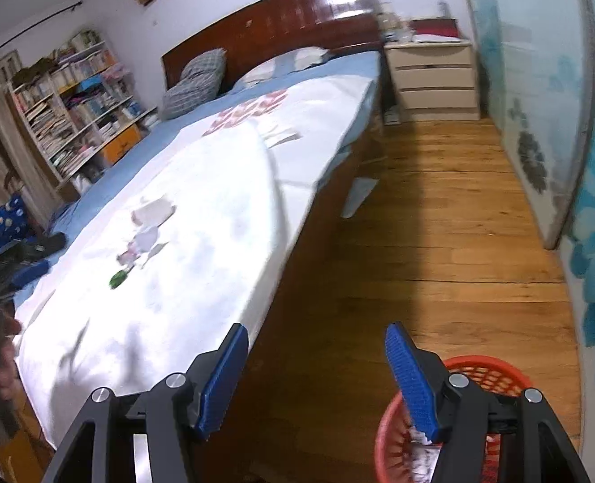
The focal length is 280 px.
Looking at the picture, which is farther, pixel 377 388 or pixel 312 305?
pixel 312 305

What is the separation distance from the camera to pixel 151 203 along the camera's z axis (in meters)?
0.440

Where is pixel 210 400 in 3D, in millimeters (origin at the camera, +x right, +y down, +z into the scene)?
(-26, 46, 68)

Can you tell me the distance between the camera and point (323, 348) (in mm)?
715

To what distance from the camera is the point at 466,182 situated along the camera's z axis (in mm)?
978

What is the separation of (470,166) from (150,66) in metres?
2.865

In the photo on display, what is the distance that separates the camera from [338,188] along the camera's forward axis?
0.551m

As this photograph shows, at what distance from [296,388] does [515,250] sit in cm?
79.8

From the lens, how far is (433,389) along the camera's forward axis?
0.065 meters

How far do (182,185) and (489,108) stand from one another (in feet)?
5.716

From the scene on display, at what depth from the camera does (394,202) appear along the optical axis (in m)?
1.032

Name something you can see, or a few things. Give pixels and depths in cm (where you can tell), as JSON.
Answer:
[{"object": "carton", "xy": [153, 214], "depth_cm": 43.8}, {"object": "red mesh basket", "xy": [486, 373]}, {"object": "wooden floor", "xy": [428, 242], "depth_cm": 84.0}, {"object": "bookshelf", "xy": [71, 109]}, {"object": "bed", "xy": [307, 215], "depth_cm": 36.9}, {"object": "wrapper", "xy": [137, 249], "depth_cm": 36.7}]

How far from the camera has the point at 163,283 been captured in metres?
0.297

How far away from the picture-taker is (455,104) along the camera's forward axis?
130.3 centimetres

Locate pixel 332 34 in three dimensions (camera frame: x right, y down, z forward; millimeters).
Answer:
(195, -1351, 1408)

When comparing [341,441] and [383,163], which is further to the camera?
[383,163]

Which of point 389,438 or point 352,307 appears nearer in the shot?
point 389,438

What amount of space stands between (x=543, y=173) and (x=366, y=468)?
40.41 inches
